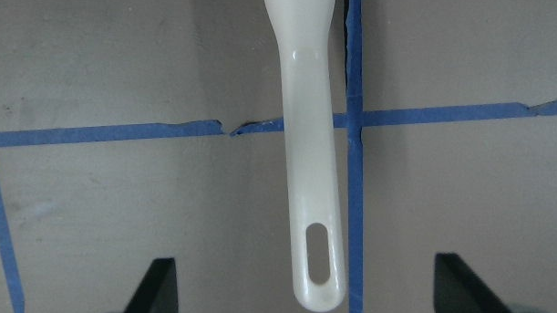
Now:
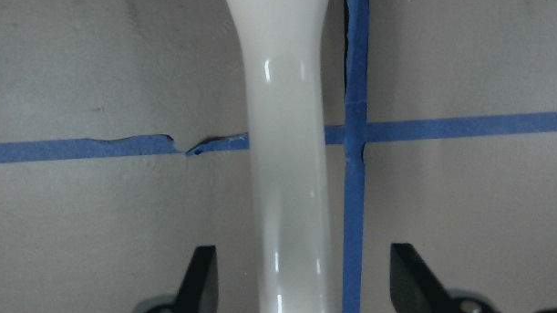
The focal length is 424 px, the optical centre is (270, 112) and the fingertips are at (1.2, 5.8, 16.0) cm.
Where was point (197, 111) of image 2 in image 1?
[239, 102]
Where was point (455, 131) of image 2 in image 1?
[428, 118]
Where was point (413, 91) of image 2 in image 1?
[395, 87]
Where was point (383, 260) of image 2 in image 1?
[378, 224]
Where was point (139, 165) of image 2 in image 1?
[195, 144]
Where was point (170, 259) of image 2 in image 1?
[215, 221]
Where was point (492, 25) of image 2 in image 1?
[449, 39]
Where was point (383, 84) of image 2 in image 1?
[373, 82]
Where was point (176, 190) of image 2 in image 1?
[222, 163]
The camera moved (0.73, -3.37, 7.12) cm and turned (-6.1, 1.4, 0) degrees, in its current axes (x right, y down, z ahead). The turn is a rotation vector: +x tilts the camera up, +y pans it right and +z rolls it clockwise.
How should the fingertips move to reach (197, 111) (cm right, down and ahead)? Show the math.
In image 1: (239, 102)
Lens distortion: small
Without the rotation = (239, 102) rotated by (6.1, -1.4, 0) degrees = (228, 56)
Disparity in y = 56 - 111 = -55 px
Pixels from centre = 56 - 112 = -56 px
Depth = (focal length * move down - pixels from centre * move ahead) / disparity = (424 * (-3.37) - (-56) * 7.12) / (-55) = (-1428.88 - (-398.72)) / (-55) = -1030.16 / (-55) = 18.7 cm
Right of the camera = (x - centre x) * depth / focal length = (197 - 270) * 18.7 / 424 = -3.2 cm
Down from the camera = (y - centre y) * depth / focal length = (111 - 112) * 18.7 / 424 = 0.0 cm
From the fingertips = (right, down, depth) - fingertips = (-3.2, 0.0, 18.7) - (1.2, 5.8, 16.0) = (-4.4, -5.8, 2.7) cm
Between the fingers? no
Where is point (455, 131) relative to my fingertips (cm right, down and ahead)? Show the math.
In image 1: (428, 118)
Lens distortion: small
Without the rotation = (428, 118) rotated by (6.1, -1.4, 0) degrees = (417, 73)
Disparity in y = 73 - 131 = -58 px
Pixels from centre = 73 - 112 = -39 px
Depth = (focal length * move down - pixels from centre * move ahead) / disparity = (424 * (-3.37) - (-39) * 7.12) / (-58) = (-1428.88 - (-277.68)) / (-58) = -1151.2 / (-58) = 19.8 cm
Right of the camera = (x - centre x) * depth / focal length = (455 - 270) * 19.8 / 424 = 8.6 cm
Down from the camera = (y - centre y) * depth / focal length = (131 - 112) * 19.8 / 424 = 0.9 cm
From the fingertips = (right, down, depth) - fingertips = (8.6, 0.9, 19.8) - (1.2, 5.8, 16.0) = (7.4, -4.9, 3.8) cm
Between the fingers? no
